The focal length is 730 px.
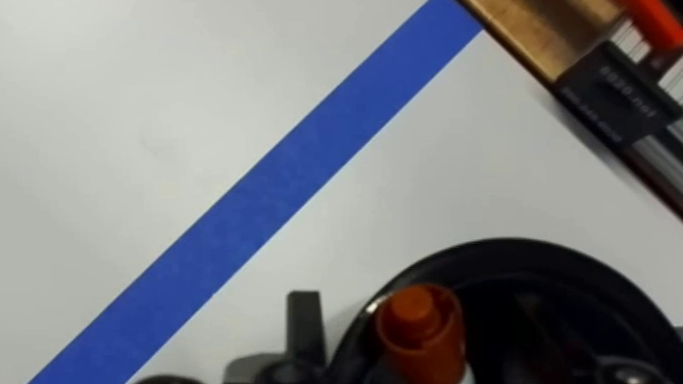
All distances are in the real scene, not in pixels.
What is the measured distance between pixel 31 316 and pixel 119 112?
0.266ft

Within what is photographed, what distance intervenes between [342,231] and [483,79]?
0.086m

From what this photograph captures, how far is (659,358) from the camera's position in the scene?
0.610 feet

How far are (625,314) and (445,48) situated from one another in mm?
147

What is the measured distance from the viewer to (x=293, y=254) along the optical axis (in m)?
0.271

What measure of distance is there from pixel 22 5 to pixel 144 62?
50 millimetres

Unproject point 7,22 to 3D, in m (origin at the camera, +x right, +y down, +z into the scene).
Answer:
(-0.125, -0.063, 0.271)

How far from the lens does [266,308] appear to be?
0.264 metres

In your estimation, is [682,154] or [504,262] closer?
[504,262]

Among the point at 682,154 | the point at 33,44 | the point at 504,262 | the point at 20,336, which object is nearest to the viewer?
the point at 504,262

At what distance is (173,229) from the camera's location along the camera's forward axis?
0.264 m

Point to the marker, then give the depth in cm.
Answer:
[434,364], 16.4 cm

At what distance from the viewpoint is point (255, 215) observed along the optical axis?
0.890 feet

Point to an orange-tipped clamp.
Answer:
(669,9)

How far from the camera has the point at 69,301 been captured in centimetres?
25.0

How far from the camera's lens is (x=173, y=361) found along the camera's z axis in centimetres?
25.2

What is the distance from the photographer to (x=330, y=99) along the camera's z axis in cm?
28.9

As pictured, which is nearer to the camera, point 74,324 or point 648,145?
point 74,324

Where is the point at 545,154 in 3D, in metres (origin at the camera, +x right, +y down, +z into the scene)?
(0.080, -0.014, 0.301)
